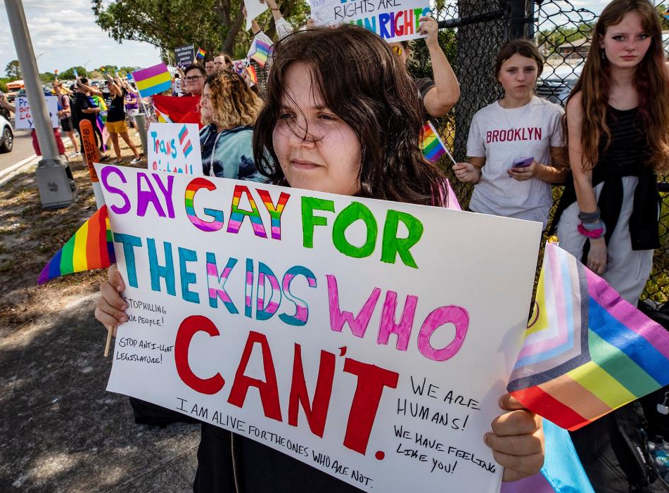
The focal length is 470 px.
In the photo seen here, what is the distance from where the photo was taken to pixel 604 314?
81cm

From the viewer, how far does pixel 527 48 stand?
267cm

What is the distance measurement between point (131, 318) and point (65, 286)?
389cm

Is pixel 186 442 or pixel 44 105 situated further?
pixel 44 105

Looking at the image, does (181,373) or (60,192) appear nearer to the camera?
(181,373)

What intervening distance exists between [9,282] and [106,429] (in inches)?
120

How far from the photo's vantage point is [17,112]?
8.93 metres

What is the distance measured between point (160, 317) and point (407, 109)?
0.85m

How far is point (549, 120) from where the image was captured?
277cm

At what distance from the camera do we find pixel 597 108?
2379 mm

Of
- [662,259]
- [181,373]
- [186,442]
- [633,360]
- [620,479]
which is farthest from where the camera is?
[662,259]

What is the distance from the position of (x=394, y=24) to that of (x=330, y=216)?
327cm

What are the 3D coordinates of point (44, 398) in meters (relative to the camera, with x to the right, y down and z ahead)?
(-1.86, 0.97, 2.97)

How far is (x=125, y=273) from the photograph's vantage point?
1.30 m

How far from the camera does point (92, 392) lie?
9.85ft

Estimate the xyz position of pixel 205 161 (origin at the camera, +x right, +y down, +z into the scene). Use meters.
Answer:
(-0.90, -0.59, 3.18)

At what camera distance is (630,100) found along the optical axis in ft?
7.79

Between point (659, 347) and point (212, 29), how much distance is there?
109ft

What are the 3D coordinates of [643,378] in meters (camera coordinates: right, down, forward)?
(0.49, 0.21, 0.80)

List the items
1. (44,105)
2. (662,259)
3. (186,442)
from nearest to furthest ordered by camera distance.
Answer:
(186,442) < (662,259) < (44,105)

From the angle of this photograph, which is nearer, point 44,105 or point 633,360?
point 633,360

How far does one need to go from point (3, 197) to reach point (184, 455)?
825 cm

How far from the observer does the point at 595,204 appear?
2488 millimetres
